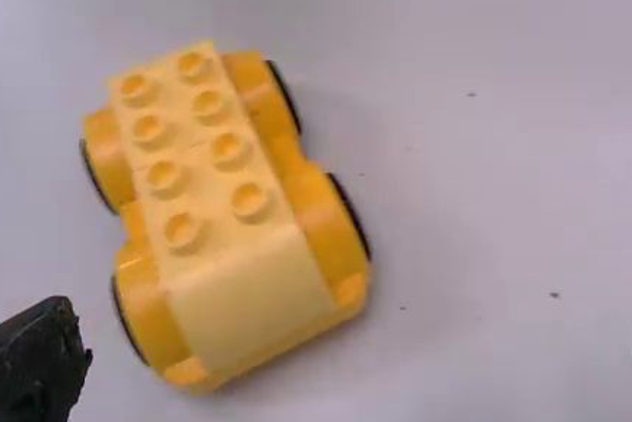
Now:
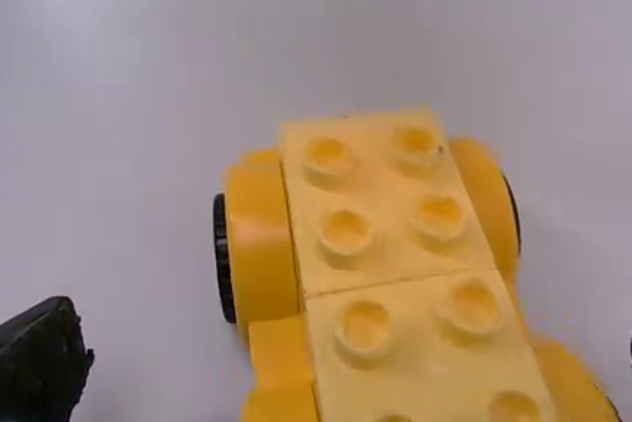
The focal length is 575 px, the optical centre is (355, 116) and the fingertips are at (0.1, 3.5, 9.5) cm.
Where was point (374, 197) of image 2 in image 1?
[167, 103]
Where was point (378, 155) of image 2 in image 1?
[169, 77]
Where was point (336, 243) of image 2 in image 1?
[142, 135]
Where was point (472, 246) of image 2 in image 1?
[231, 115]
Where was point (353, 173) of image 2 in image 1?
[152, 92]
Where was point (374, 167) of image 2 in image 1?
[166, 85]
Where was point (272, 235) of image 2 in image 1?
[114, 149]
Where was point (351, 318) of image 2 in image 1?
[154, 173]
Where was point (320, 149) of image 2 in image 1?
[129, 84]
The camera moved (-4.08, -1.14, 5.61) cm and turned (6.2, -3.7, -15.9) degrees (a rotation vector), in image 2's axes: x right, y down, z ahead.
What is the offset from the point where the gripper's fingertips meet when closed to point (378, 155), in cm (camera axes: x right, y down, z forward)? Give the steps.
In image 1: (169, 77)
Lens distortion: small
With the camera's turn undone = (169, 77) rotated by (-6.2, 3.7, 15.9) degrees = (219, 95)
Parallax in x = 219 - 378 = -159 px
Pixels from centre = 219 - 355 = -136 px
Depth = (focal length * move right - pixels from centre * move ahead) / parallax = (575 * (-4.08) - (-136) * 5.61) / (-159) = (-2346 - (-762.96)) / (-159) = -1583.04 / (-159) = 10.0 cm
Right of the camera = (x - centre x) * depth / focal length = (378 - 355) * 10.0 / 575 = 0.4 cm
Down from the camera = (y - centre y) * depth / focal length = (155 - 116) * 10.0 / 575 = 0.7 cm
Offset = (right, down, depth) - fingertips = (0.4, 0.7, 10.0) - (0.1, 3.5, 9.5) = (0.3, -2.8, 0.5) cm
Would the fingertips close on that exact spot? no
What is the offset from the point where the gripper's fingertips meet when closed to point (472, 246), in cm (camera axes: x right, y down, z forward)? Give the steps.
In image 1: (231, 115)
Lens distortion: small
With the camera's turn undone = (231, 115) rotated by (-6.2, 3.7, 15.9) degrees = (265, 148)
Parallax in x = 265 - 472 = -207 px
Pixels from centre = 265 - 355 = -90 px
Depth = (focal length * move right - pixels from centre * move ahead) / parallax = (575 * (-4.08) - (-90) * 5.61) / (-207) = (-2346 - (-504.9)) / (-207) = -1841.1 / (-207) = 8.9 cm
Right of the camera = (x - centre x) * depth / focal length = (472 - 355) * 8.9 / 575 = 1.8 cm
Down from the camera = (y - centre y) * depth / focal length = (246 - 116) * 8.9 / 575 = 2.0 cm
Offset = (right, down, depth) - fingertips = (1.8, 2.0, 8.9) - (0.1, 3.5, 9.5) = (1.7, -1.5, -0.6) cm
Would the fingertips close on that exact spot? maybe
